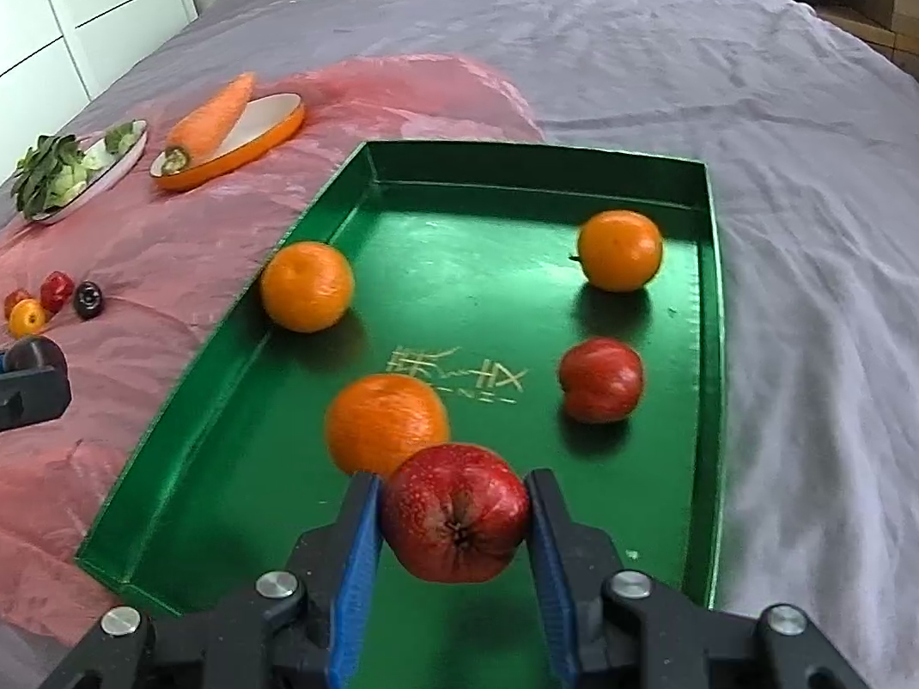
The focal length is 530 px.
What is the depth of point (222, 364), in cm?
23.4
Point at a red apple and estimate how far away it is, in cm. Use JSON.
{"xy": [455, 509], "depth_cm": 10.4}
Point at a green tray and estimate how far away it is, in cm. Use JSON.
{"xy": [459, 238], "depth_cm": 29.4}
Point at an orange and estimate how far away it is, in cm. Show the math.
Location: (383, 417)
Opposite edges: (331, 454), (434, 390)
Size in the image = √((434 − 331)² + (454 − 390)²) = 121 px
Physical size ≈ 4.3 cm
Depth = focal length × physical size ÷ size in the image = 530 × 4.3 ÷ 121 = 18.8 cm
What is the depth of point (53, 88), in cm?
102.7
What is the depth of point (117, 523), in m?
0.18
